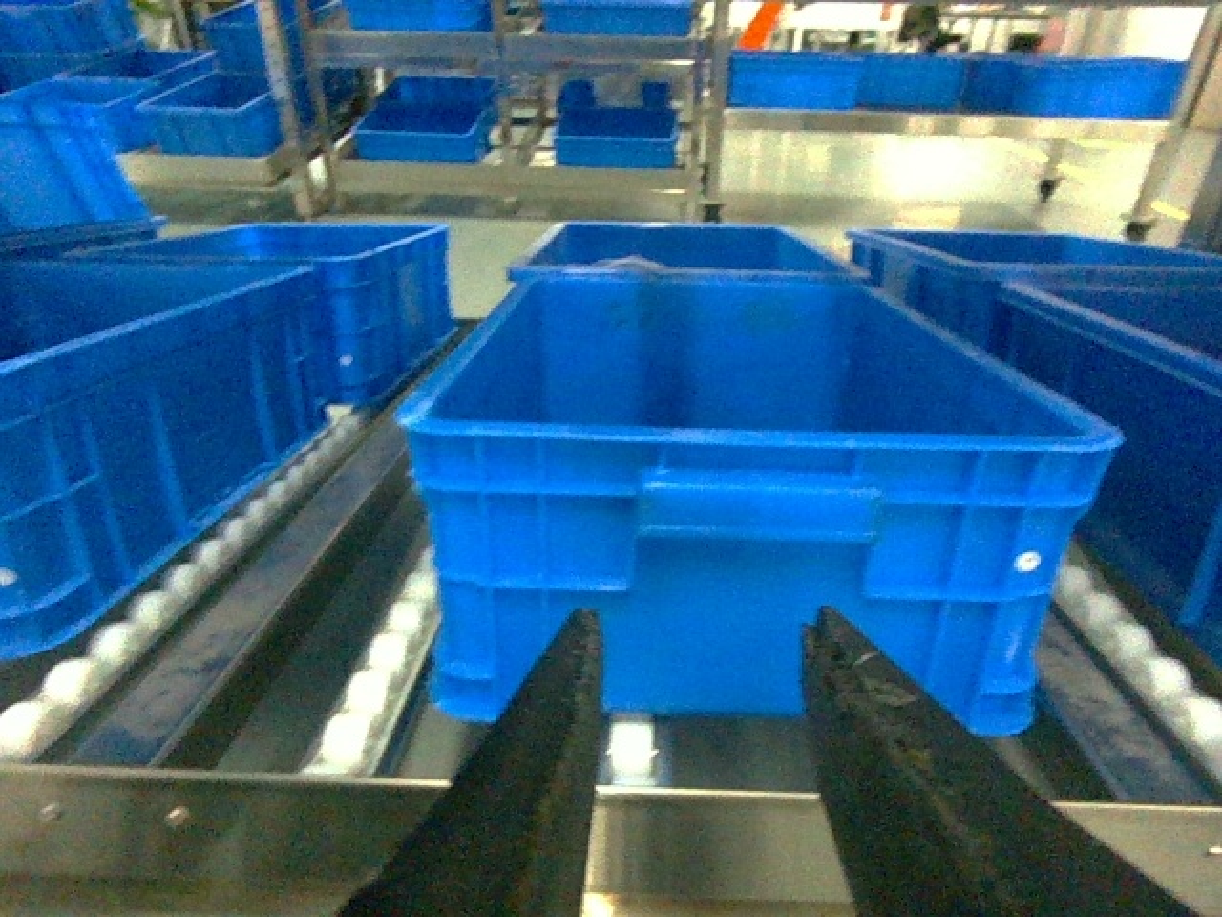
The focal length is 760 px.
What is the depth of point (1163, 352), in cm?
49.6
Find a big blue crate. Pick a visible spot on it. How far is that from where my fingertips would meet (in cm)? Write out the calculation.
Where the fingertips would meet: at (697, 643), depth ≈ 10.1 cm
Big blue crate: at (707, 459), depth ≈ 32.3 cm
Ahead = object depth - fingertip depth = 32.3 - 10.1 = 22.2 cm
Right of the fingertips ≈ 2.4 cm
Down from the fingertips ≈ -2.8 cm
Distance = sqrt(ahead^2 + right^2 + down^2) = sqrt(22.2^2 + 2.4^2 + (-2.8)^2) = 22.5 cm
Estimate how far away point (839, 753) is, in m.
0.081
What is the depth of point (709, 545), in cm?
34.2
